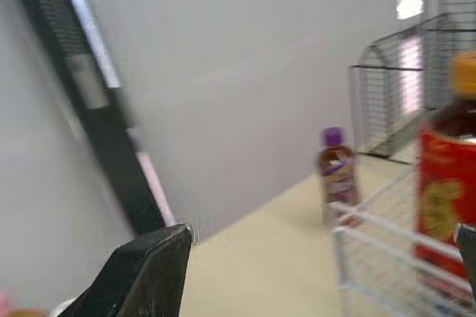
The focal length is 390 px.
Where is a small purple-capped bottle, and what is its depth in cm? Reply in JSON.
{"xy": [337, 173], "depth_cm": 55.0}
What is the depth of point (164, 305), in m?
0.078
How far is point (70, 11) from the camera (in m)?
0.586
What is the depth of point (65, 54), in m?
0.601
